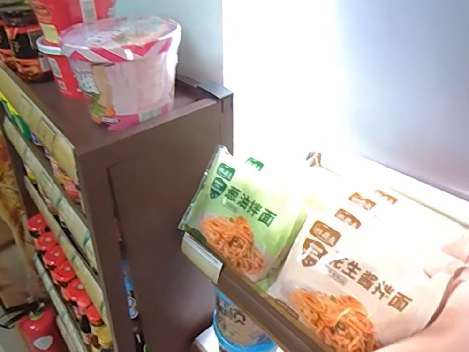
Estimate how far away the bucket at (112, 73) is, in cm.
50.5
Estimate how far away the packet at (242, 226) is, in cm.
50.0
